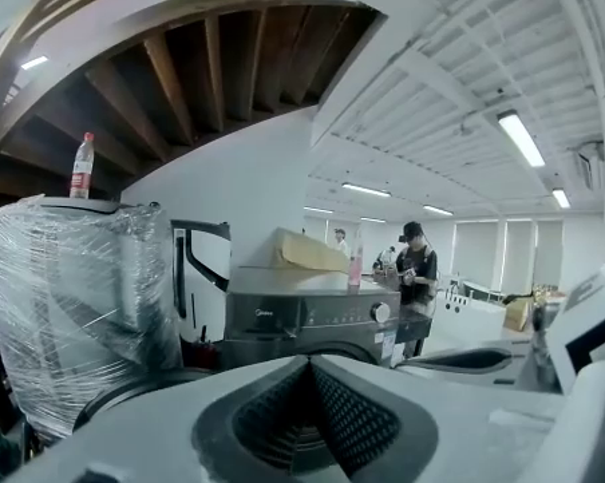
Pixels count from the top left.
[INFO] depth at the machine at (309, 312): 56cm
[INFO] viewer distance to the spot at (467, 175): 312cm
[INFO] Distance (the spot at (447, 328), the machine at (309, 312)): 369cm
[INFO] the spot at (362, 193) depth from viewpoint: 495cm
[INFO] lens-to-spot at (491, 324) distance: 223cm
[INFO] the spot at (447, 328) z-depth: 290cm
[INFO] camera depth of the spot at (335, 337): 58cm
